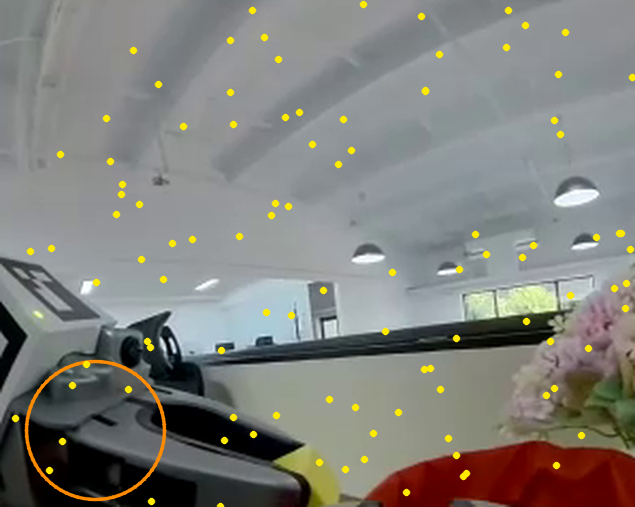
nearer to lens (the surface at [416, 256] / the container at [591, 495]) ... The container at [591, 495]
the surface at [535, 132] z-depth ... 3.49 meters
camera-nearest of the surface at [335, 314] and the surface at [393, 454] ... The surface at [393, 454]
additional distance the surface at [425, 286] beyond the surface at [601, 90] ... 3.35 meters
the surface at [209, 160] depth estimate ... 4.44 meters
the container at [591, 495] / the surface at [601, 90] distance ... 4.38 meters
